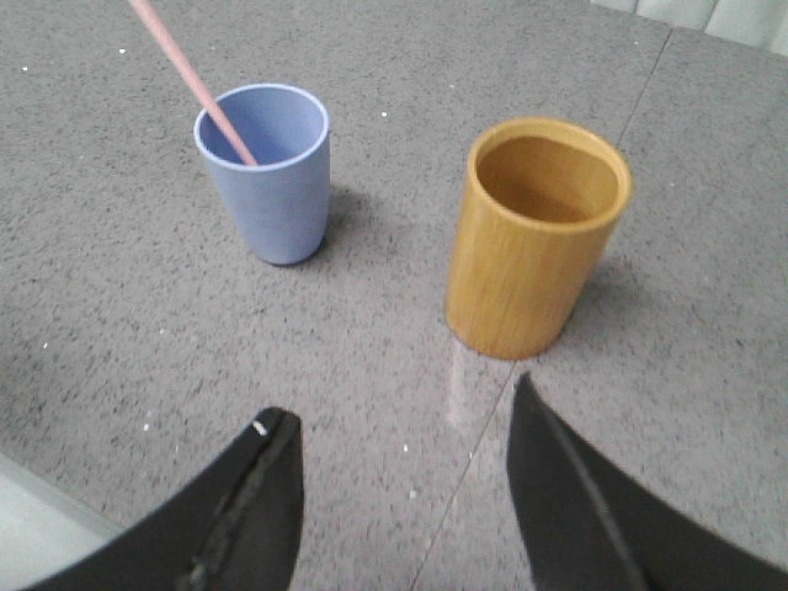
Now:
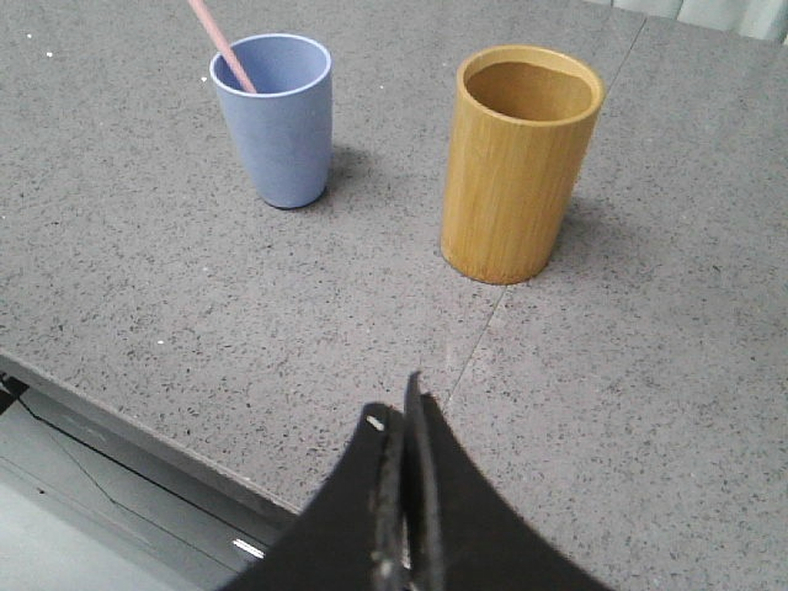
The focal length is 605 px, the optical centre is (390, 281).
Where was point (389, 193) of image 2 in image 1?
[391, 247]
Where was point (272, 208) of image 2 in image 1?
[266, 264]
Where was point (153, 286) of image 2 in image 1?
[137, 358]
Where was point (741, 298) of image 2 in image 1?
[765, 380]
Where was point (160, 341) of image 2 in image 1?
[146, 426]
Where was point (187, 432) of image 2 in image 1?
hidden
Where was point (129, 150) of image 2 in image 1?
[112, 191]
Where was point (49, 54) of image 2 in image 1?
[24, 69]
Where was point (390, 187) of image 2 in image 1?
[392, 239]
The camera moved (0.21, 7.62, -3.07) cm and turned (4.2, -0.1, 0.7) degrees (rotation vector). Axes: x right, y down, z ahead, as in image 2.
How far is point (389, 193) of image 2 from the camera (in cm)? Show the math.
Match in image 1: (391, 247)
Lens distortion: small
Corrected for the turn = (391, 247) rotated by (-4.2, 0.1, -0.7) degrees = (392, 291)
Parallax in y = 291 - 193 = 98 px
Pixels from centre = 291 - 281 = 10 px
Depth = (focal length × move down - pixels from centre × move ahead) / parallax = (605 × 7.62 - 10 × (-3.07)) / 98 = (4610.1 - (-30.7)) / 98 = 4640.8 / 98 = 47.4 cm
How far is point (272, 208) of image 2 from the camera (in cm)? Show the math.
Match in image 1: (266, 264)
Lens distortion: small
Corrected for the turn = (266, 264) rotated by (-4.2, 0.1, -0.7) degrees = (267, 310)
Parallax in y = 310 - 208 = 102 px
Pixels from centre = 310 - 281 = 29 px
Depth = (focal length × move down - pixels from centre × move ahead) / parallax = (605 × 7.62 - 29 × (-3.07)) / 102 = (4610.1 - (-89.03)) / 102 = 4699.13 / 102 = 46.1 cm
